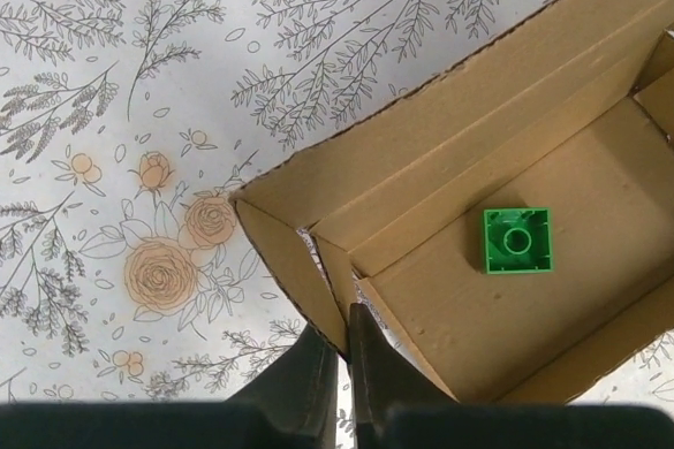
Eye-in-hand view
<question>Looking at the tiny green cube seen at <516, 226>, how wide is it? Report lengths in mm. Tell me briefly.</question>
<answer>Around 33 millimetres, I'd say.</answer>
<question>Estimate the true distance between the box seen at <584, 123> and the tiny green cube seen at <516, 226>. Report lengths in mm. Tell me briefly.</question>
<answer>Estimated: 64 millimetres.</answer>
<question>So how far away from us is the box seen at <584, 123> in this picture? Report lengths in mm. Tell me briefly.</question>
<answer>I'd estimate 256 millimetres.</answer>
